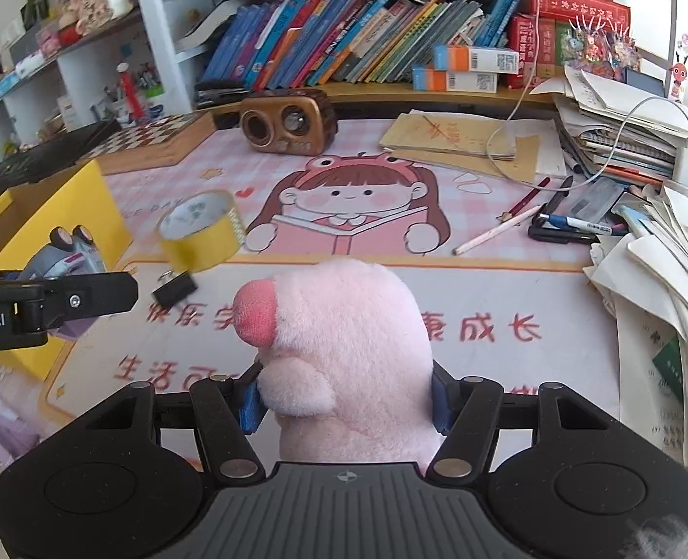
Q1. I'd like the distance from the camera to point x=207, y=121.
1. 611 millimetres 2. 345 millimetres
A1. 1

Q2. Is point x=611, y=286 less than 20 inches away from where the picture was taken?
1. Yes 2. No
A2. 1

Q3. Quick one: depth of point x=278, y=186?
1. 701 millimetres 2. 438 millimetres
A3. 2

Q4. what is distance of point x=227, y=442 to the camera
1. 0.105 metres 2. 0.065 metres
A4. 2

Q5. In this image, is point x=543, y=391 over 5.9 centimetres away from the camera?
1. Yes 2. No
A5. 1

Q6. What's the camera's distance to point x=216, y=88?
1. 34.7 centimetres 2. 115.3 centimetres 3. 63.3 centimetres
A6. 3

